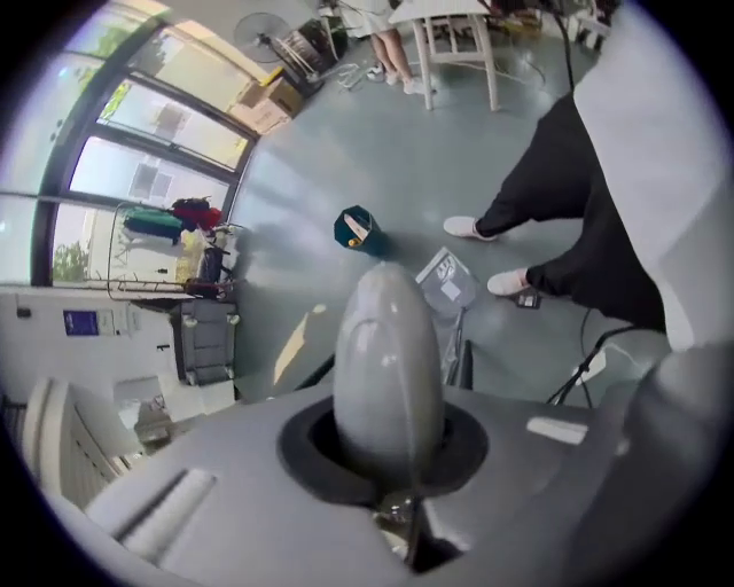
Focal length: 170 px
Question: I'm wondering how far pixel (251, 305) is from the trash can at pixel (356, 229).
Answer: Close to 1370 mm.

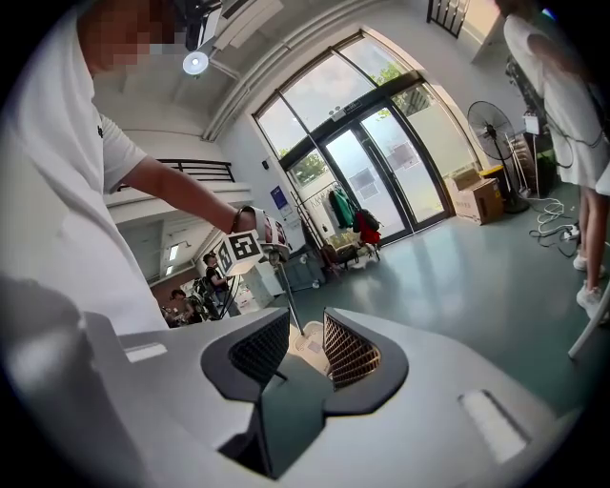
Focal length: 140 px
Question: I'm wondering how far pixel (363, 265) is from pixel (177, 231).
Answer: Close to 3691 mm.

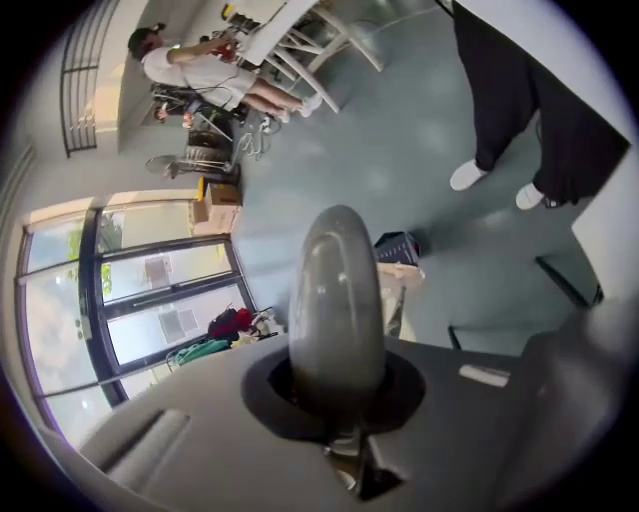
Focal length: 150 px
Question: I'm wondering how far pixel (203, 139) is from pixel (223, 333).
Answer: Close to 2901 mm.

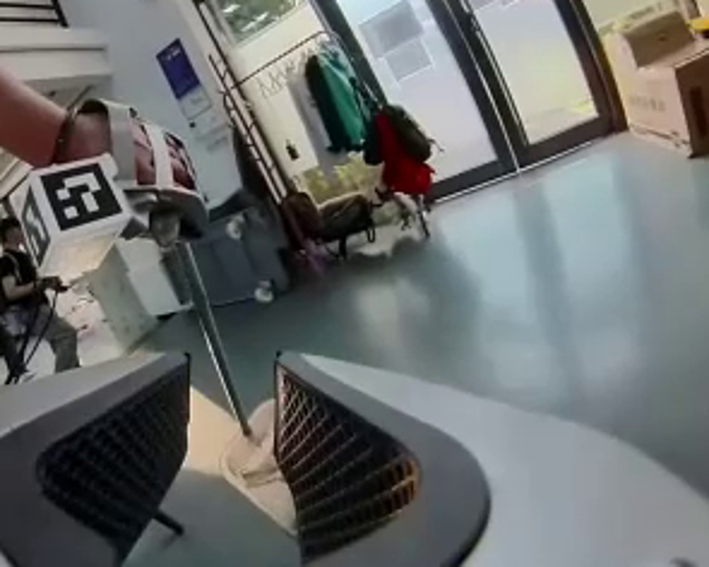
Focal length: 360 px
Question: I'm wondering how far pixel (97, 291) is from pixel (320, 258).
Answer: Close to 2129 mm.

